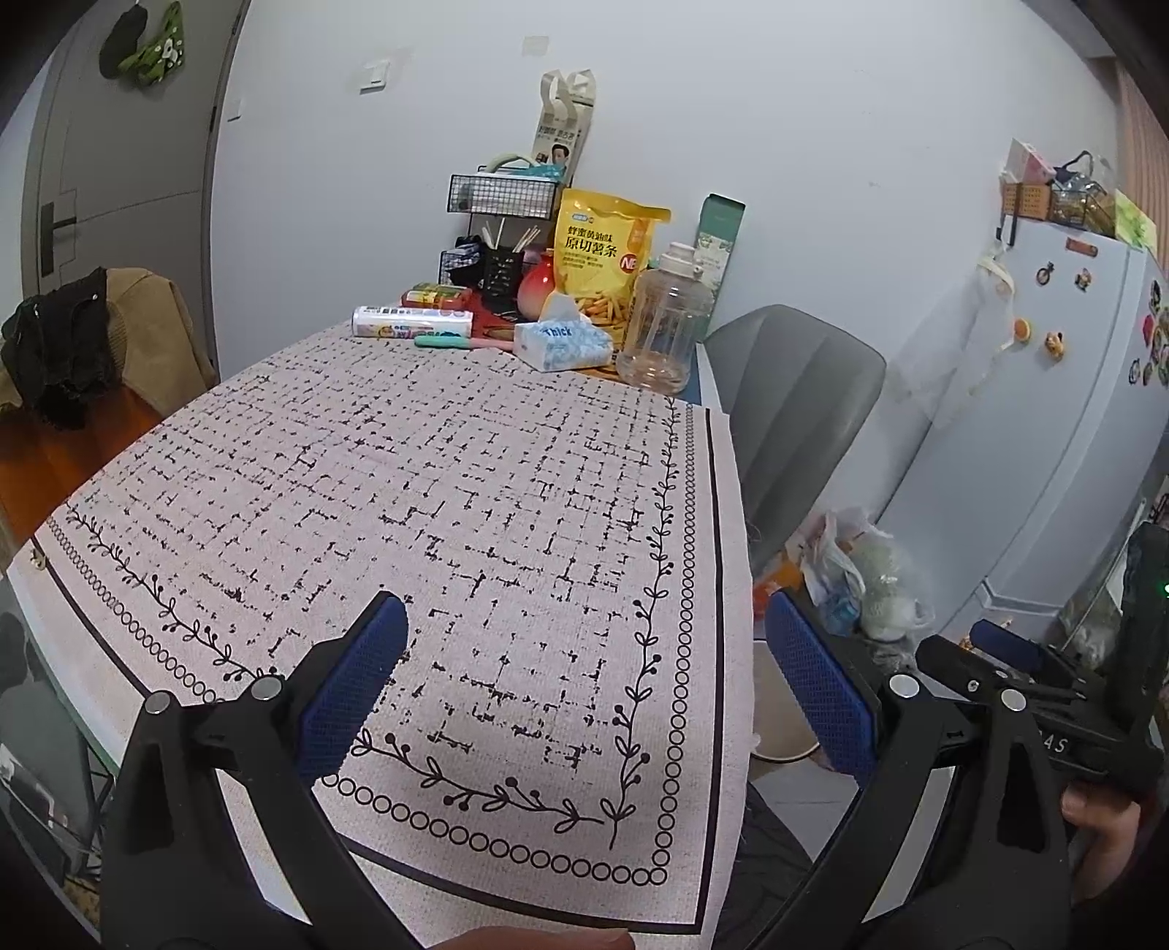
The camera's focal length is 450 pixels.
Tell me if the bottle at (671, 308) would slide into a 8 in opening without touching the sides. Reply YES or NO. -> YES
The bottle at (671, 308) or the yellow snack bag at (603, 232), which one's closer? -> The bottle, by the look of it.
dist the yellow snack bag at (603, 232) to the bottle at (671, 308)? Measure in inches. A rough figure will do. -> It's about 10 in.
